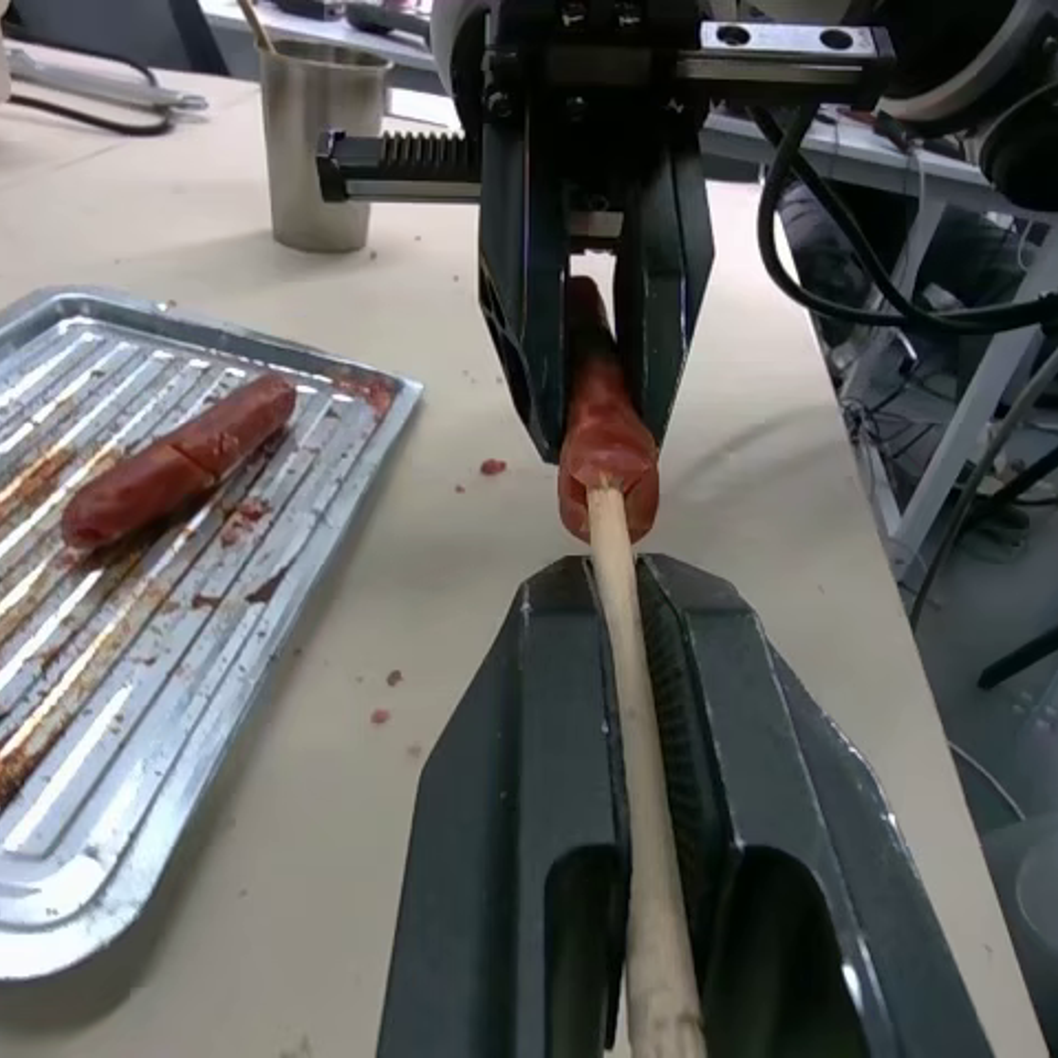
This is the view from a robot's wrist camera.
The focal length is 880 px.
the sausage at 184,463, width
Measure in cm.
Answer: 2
